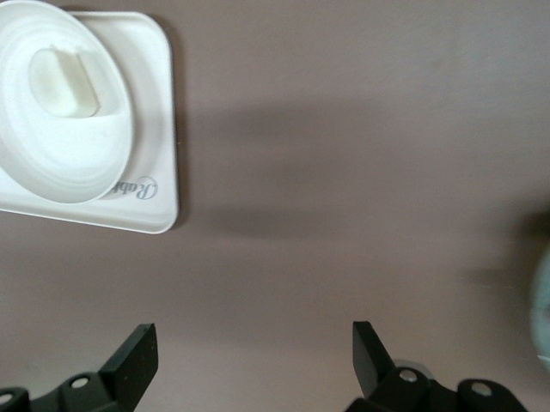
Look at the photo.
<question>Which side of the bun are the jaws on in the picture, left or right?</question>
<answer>right</answer>
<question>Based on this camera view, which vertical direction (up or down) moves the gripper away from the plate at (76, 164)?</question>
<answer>down</answer>
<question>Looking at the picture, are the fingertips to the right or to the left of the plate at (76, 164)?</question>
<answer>right</answer>
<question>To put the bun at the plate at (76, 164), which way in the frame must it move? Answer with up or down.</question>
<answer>down</answer>
